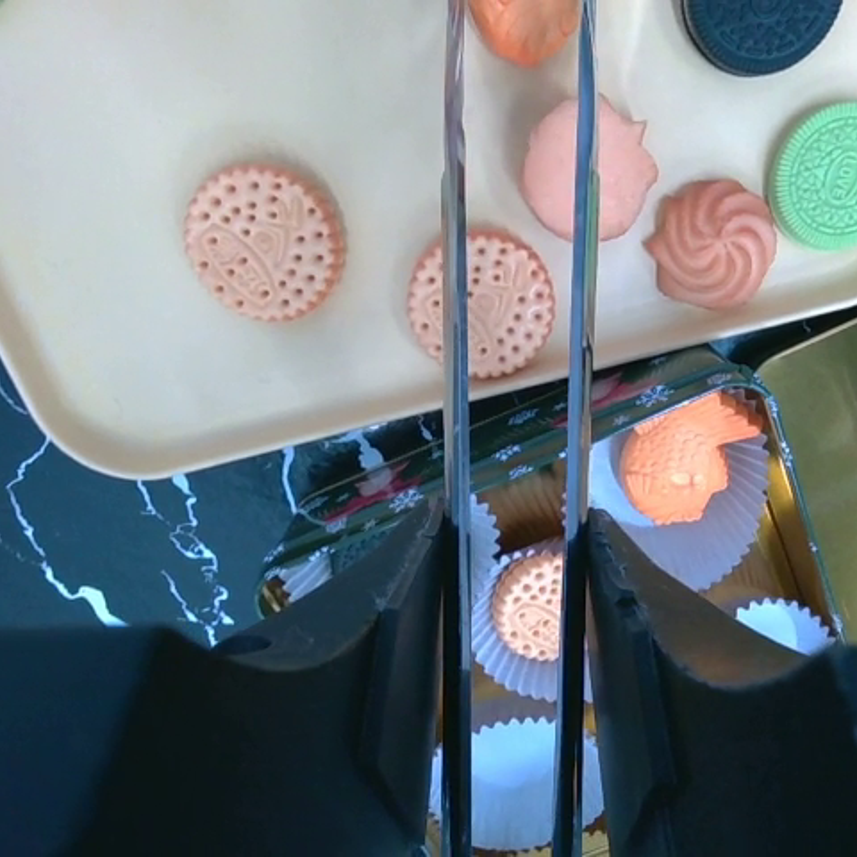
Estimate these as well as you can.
Which way would a fan aimed from the black cookie seen at [748, 36] at the orange cookie seen at [265, 245] push the air, right or left as seen by the camera?

left

Sweeping left in the camera image, does the gripper travel toward or away from the swirl seen at [713, 241]?

away from

Would turning the camera to the right make the orange cookie seen at [265, 245] drift toward the edge of the frame?

yes

Suppose the right side of the image were blacked out. Would the part of the beige tray seen at [99, 108] be hidden?

no

